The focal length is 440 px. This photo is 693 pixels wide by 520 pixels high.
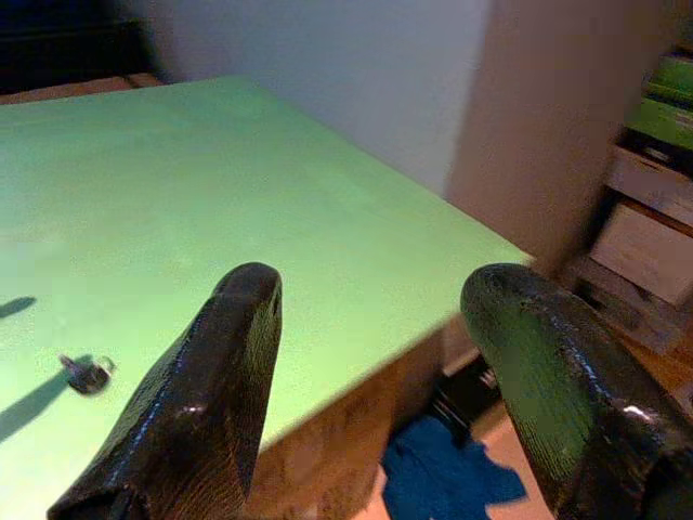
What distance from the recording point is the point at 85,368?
0.311 metres

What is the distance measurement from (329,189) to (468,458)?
55.8cm

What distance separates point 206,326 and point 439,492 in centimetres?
79.3

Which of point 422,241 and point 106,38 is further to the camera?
point 106,38

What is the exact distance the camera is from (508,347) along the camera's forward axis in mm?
86

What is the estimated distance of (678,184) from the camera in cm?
70.5

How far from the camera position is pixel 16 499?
0.828 feet

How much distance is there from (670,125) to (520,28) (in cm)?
44.3

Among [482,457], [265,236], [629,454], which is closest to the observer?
[629,454]

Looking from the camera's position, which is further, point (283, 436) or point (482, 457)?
point (482, 457)

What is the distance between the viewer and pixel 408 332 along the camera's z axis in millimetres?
369

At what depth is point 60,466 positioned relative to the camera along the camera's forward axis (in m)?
0.266

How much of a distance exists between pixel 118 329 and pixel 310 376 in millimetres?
155

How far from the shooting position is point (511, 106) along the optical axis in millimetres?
446

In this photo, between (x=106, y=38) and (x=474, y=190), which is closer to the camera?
(x=474, y=190)

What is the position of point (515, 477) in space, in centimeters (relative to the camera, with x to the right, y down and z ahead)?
(30.0, 38.5, 76.9)

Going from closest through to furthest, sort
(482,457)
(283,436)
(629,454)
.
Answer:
(629,454) < (283,436) < (482,457)

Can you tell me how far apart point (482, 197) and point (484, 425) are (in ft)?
1.558

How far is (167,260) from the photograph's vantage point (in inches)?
15.91

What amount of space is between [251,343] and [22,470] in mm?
283

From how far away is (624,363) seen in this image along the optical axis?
6.4 centimetres

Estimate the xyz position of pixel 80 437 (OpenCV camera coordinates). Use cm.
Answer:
(-17.0, 11.4, 27.9)

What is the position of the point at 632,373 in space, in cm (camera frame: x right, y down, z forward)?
(4.1, 1.6, 6.3)
